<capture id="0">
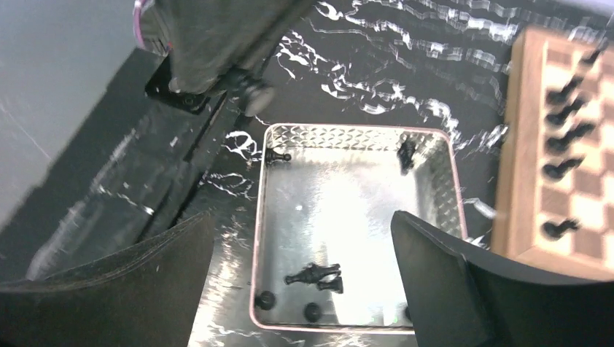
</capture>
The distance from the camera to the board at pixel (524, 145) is 0.32 m.
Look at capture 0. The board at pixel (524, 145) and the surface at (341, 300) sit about 0.24 m from each other.
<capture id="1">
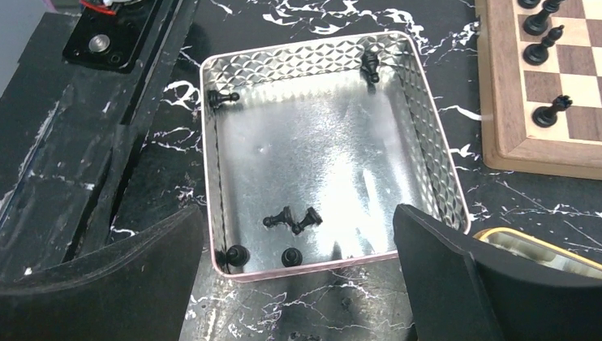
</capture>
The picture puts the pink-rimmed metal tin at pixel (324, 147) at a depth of 0.30 m.
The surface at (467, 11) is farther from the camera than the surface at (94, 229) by 0.06 m.
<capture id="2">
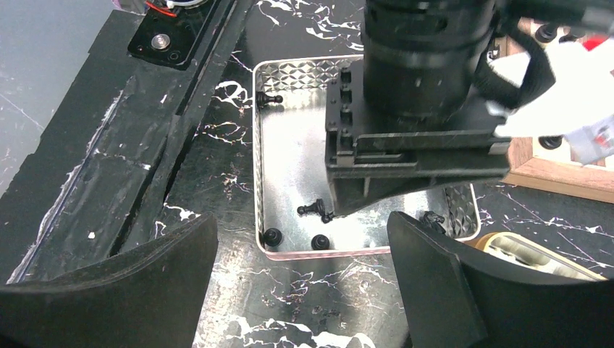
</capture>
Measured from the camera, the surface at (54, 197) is 0.29 m away.
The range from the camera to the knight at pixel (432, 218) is 0.27 m.
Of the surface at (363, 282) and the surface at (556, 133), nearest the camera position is the surface at (556, 133).
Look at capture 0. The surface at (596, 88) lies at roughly 0.35 m from the camera.
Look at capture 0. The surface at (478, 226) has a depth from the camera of 0.31 m.
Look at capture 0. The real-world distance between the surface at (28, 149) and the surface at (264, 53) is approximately 0.33 m.
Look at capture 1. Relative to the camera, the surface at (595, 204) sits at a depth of 0.28 m.
